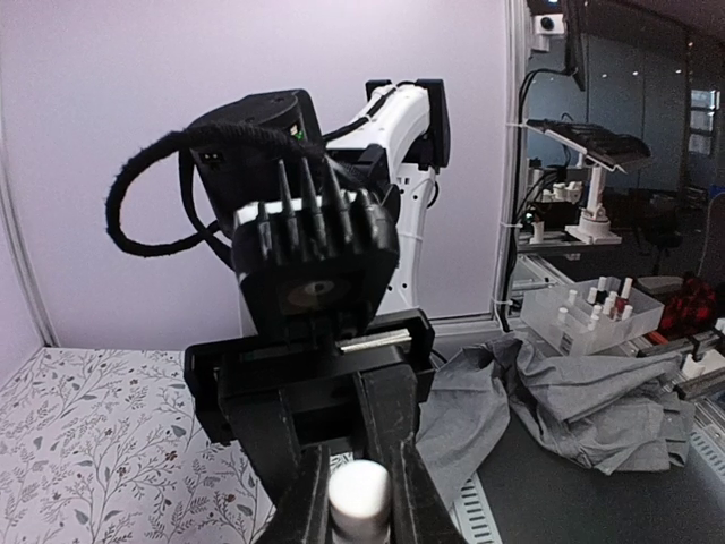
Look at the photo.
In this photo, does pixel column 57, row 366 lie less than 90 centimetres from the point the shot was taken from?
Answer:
yes
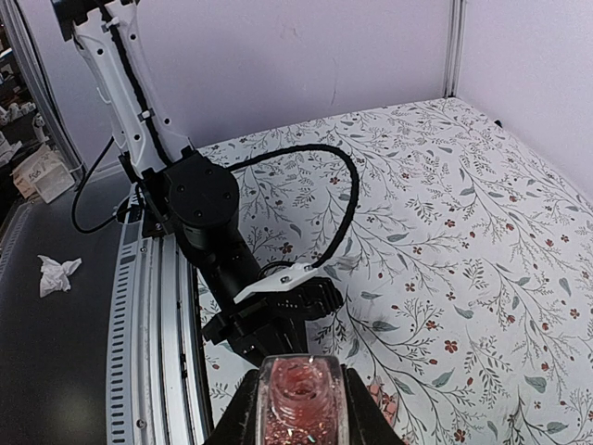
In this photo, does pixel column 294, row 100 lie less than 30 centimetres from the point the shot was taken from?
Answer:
no
